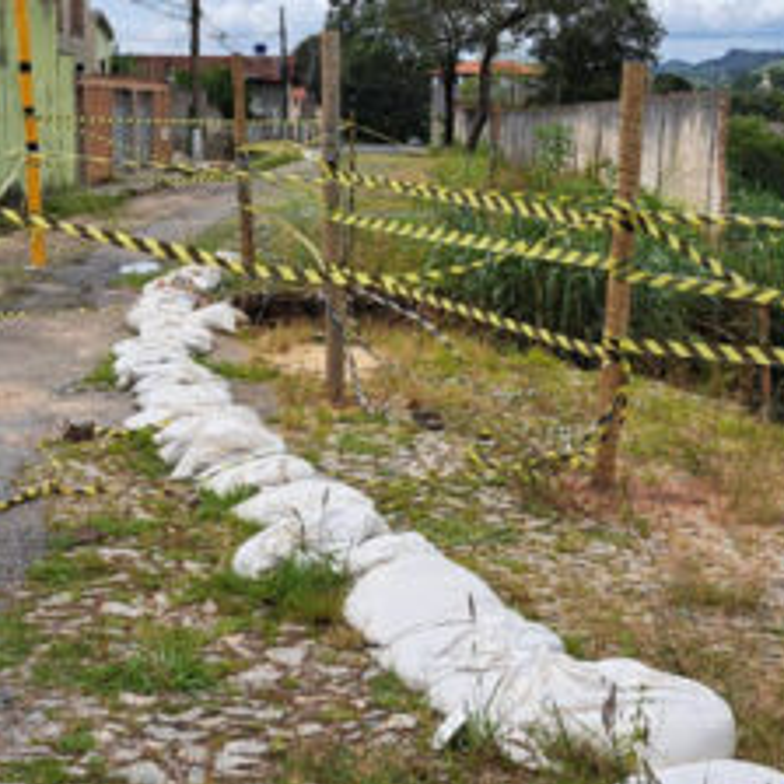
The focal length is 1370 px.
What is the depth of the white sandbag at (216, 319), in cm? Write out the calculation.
Edges: (194, 317), (246, 317)
Real span ≈ 34.5 cm
Span in the image = 246 - 194 = 52 px
Distance from the camera = focal length · real span / span in the image = 1370 · 34.5 / 52 = 908.9 cm
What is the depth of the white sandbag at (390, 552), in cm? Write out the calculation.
Edges: (343, 568), (435, 545)
Real span ≈ 31.1 cm
Span in the image = √((435 - 343)² + (568 - 545)²) = 95 px
Distance from the camera = focal length · real span / span in the image = 1370 · 31.1 / 95 = 448.5 cm
